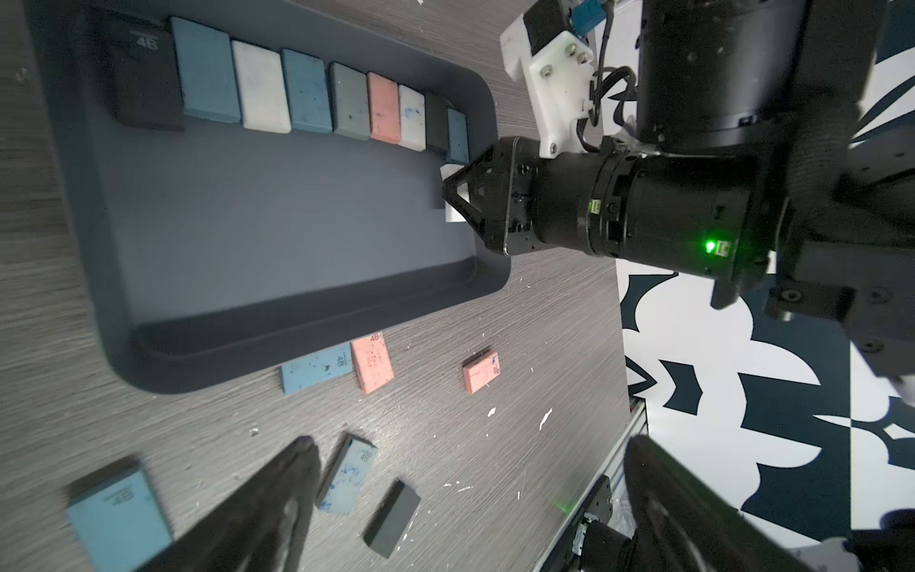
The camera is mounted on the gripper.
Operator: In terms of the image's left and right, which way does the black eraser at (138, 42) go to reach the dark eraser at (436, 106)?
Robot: right
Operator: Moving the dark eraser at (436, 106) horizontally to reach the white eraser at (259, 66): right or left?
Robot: left
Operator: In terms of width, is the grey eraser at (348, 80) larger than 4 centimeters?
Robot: no
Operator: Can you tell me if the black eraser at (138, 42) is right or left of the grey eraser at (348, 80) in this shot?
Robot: left
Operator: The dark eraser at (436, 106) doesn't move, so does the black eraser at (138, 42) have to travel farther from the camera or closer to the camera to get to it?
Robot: farther
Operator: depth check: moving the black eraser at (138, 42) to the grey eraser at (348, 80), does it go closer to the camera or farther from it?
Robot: farther
